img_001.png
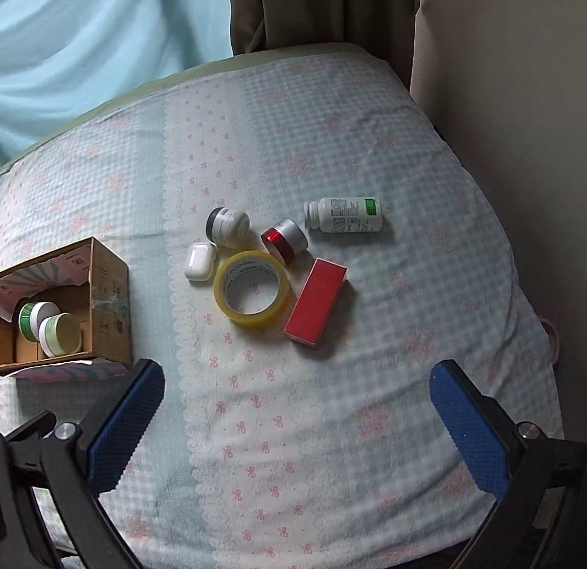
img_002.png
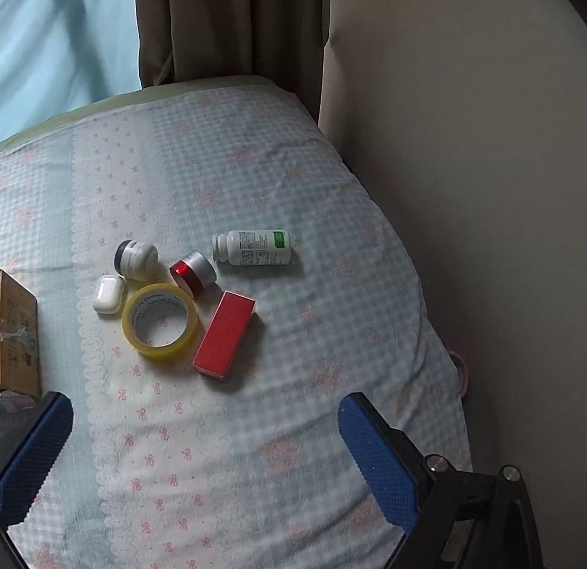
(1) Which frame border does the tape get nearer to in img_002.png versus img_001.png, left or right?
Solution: Left
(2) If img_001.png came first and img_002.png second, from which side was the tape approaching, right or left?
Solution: Right
